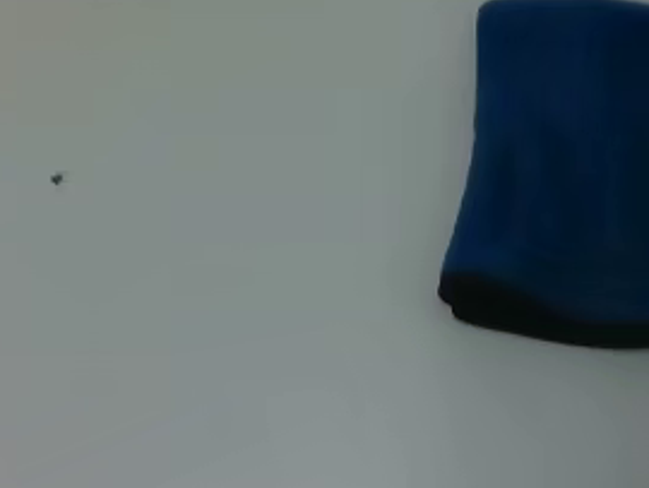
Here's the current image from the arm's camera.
- depth reading for pixel [328, 131]: 51.7 cm
- dist pixel [376, 441] to pixel [633, 438]: 8.3 cm
- pixel [640, 229] depth value: 48.6 cm
